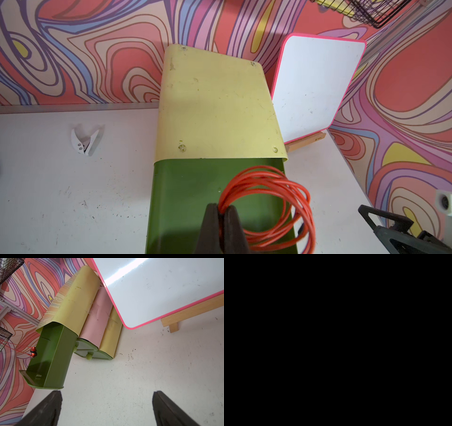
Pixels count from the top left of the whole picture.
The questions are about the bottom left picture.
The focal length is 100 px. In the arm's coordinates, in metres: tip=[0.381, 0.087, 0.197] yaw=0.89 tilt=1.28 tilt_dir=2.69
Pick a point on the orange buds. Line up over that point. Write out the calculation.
Orange buds: at (34, 352)
Spot straight below the gripper: (164, 420)
Error right in the picture ≈ -0.319 m
Error up in the picture ≈ 0.175 m
Picture right, in the arm's axes = (cos(yaw), sin(yaw)) = (cos(0.89), sin(0.89)) = (0.629, 0.777)
Picture up, in the arm's axes = (-sin(yaw), cos(yaw)) = (-0.777, 0.629)
Move = error right × picture right + error up × picture up = -0.319 × (0.629, 0.777) + 0.175 × (-0.777, 0.629) = (-0.337, -0.138) m
Goal = tip + move = (0.381, 0.087) + (-0.337, -0.138) = (0.044, -0.051) m
Length of the move = √((-0.337)² + (-0.138)²) = 0.364 m
Lined up already (within 0.02 m)? 0.364 ≥ 0.02, so no
